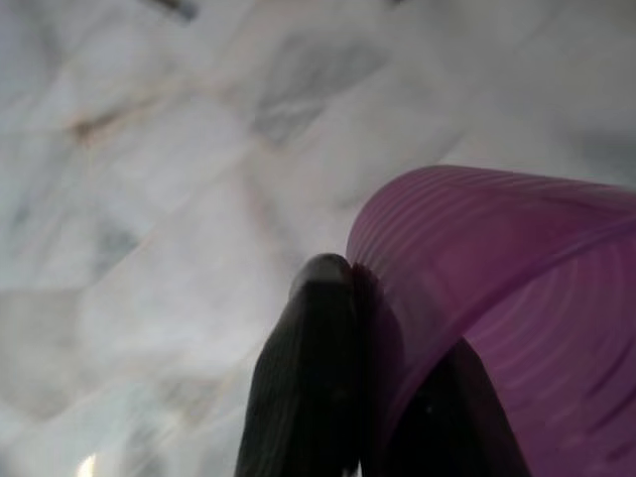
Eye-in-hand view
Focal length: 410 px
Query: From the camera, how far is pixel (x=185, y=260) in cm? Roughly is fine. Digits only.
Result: 78
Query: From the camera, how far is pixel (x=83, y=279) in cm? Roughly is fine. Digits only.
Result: 82
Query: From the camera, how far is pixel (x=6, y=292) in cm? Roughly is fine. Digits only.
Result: 86
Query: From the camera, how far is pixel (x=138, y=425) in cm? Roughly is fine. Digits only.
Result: 79
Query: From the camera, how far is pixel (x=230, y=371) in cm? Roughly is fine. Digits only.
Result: 76
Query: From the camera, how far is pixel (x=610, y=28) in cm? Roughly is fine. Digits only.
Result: 79
